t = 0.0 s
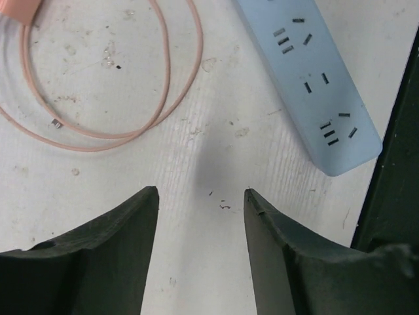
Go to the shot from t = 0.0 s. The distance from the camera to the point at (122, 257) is 9 cm.
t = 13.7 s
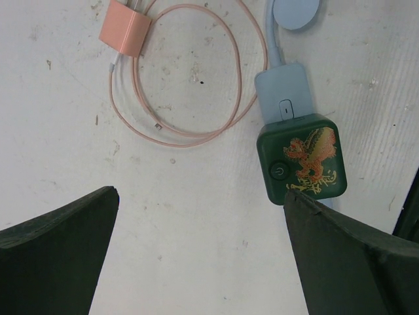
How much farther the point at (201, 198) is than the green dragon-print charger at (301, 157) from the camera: 13 cm.
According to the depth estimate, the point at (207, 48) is 29 cm from the camera.
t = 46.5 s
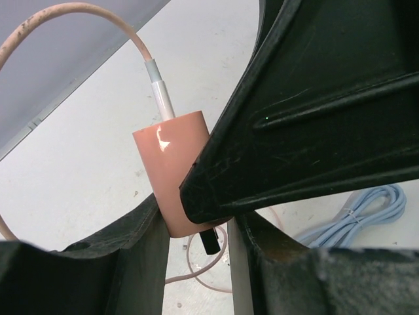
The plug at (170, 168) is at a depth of 10 cm.
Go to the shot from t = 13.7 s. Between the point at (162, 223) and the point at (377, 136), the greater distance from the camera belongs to the point at (162, 223).
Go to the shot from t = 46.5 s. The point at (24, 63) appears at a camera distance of 54 cm.
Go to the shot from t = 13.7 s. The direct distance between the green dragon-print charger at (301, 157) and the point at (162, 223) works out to 22 cm.
